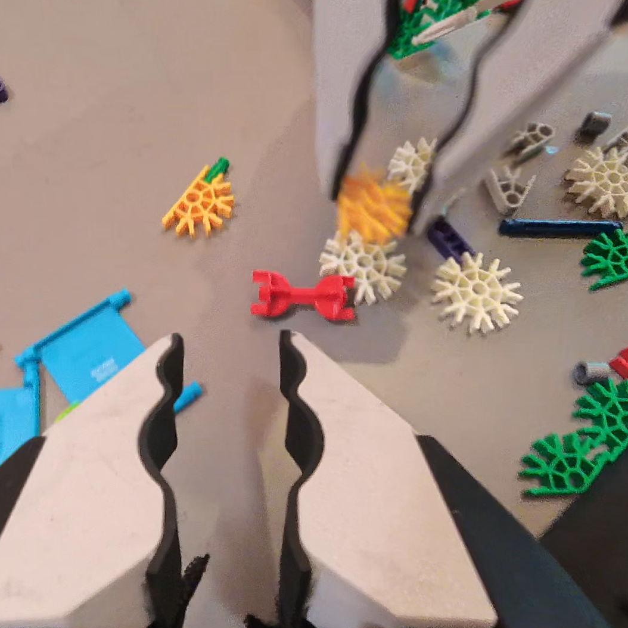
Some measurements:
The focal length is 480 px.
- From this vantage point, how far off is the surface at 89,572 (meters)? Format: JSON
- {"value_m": 0.058}
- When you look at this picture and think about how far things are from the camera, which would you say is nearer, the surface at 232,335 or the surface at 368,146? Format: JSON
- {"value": "surface at 232,335"}
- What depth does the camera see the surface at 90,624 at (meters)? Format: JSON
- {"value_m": 0.054}
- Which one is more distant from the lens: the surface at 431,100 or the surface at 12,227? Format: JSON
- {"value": "surface at 431,100"}
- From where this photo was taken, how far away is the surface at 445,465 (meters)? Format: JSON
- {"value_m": 0.088}
